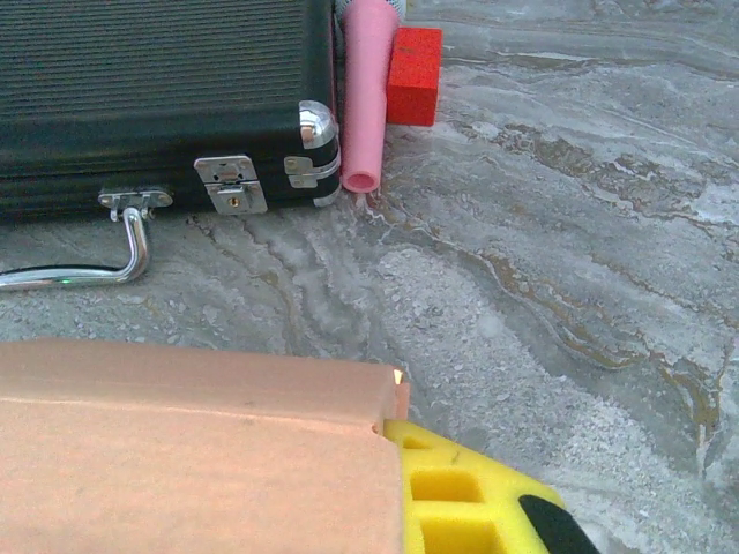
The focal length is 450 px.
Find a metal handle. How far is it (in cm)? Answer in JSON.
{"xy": [50, 276], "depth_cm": 22.7}
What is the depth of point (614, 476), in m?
0.183
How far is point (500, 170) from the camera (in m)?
0.268
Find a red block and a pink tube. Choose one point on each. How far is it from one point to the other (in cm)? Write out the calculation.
Red block: at (417, 49), depth ≈ 28.0 cm
Pink tube: at (371, 20), depth ≈ 28.5 cm
Gap across the image ≈ 3.6 cm
Depth gap = 28.5 - 28.0 = 0.5 cm
Total distance = sqrt(gap across the image^2 + depth gap^2) = sqrt(3.6^2 + 0.5^2) = 3.6 cm
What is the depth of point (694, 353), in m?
0.208
